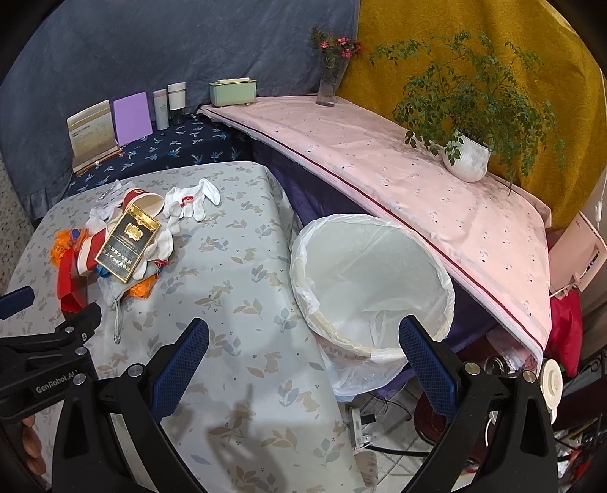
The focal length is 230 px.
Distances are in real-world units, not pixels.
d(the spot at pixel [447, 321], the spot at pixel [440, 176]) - 18 inches
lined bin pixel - [374, 281]
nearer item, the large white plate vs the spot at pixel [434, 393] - not in the image
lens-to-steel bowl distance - can't see any steel bowl
